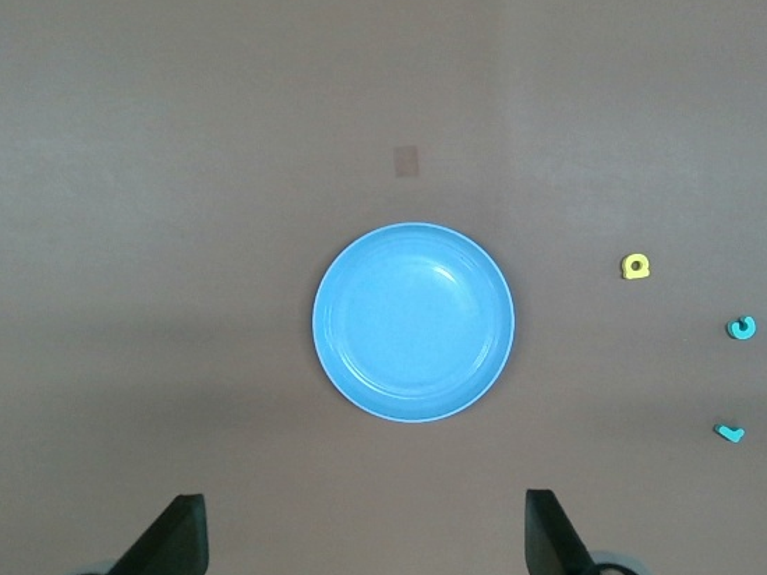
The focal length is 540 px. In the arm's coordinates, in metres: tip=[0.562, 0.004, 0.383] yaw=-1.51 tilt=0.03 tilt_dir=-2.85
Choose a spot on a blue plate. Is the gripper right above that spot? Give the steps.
Blue plate: pixel (414, 321)
Spot straight below the gripper: (390, 317)
Gap right in the picture ≈ 0.025 m
Gap up in the picture ≈ -0.005 m
Picture right, in the arm's axes = (cos(yaw), sin(yaw)) = (cos(-1.51), sin(-1.51)) = (0.061, -0.998)
Picture up, in the arm's axes = (-sin(yaw), cos(yaw)) = (0.998, 0.061)
Move = gap right × picture right + gap up × picture up = 0.025 × (0.061, -0.998) + (-0.005) × (0.998, 0.061) = (-0.003, -0.025) m
New position = tip + move = (0.562, 0.004) + (-0.003, -0.025) = (0.559, -0.021) m
Distance to move = √((-0.003)² + (-0.025)²) = 0.025 m
Lined up (within 0.02 m)? 0.025 ≥ 0.02, so no
